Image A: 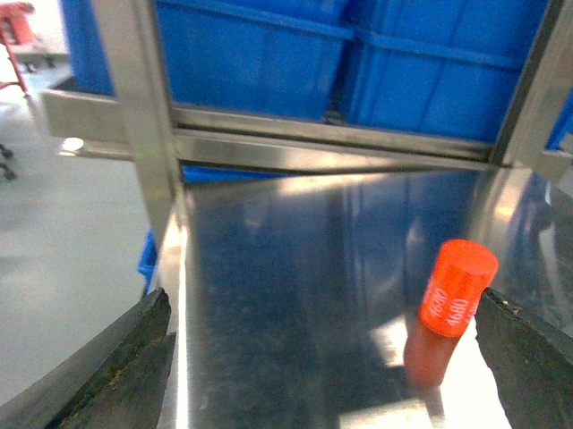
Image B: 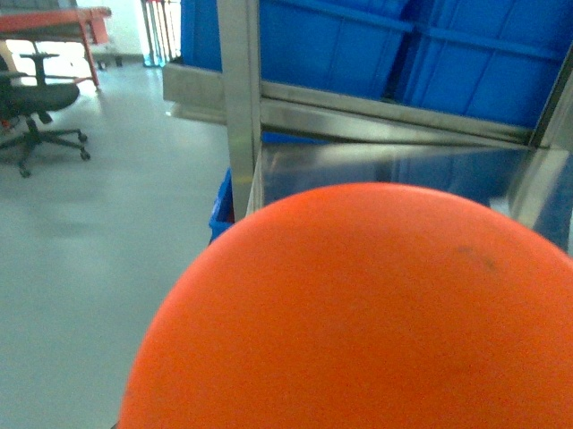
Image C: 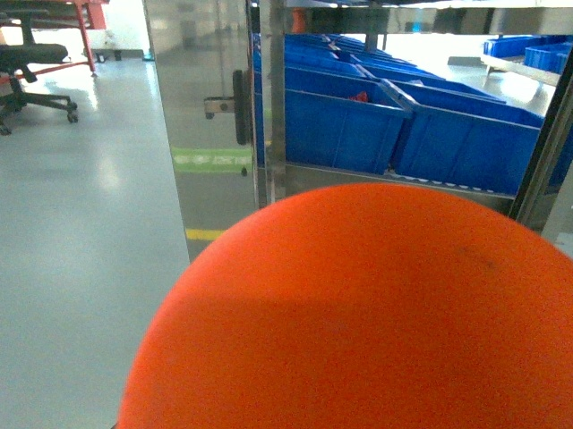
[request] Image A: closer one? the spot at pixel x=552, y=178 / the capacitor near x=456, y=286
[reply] capacitor near x=456, y=286
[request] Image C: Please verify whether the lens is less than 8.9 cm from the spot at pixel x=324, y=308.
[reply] yes
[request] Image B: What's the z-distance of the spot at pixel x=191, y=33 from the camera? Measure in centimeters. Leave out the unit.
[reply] 72
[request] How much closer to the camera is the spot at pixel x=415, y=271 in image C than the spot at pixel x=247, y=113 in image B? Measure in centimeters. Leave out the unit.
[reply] 61
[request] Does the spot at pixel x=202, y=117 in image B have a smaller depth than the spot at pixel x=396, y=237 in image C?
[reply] no
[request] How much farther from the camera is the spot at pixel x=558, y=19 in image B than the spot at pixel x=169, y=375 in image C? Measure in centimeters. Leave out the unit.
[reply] 60
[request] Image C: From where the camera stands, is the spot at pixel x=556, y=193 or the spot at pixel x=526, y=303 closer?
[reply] spot at pixel x=526, y=303
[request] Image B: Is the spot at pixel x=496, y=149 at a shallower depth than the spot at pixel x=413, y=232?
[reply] no
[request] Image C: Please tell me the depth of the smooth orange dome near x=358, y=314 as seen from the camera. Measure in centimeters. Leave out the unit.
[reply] 7
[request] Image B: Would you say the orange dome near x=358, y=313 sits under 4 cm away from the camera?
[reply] no
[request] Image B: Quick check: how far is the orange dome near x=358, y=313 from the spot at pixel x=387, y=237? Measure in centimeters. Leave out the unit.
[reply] 2
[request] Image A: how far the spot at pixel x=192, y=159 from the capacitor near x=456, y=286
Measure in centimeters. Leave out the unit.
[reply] 44
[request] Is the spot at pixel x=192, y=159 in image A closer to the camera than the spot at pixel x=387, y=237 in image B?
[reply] no
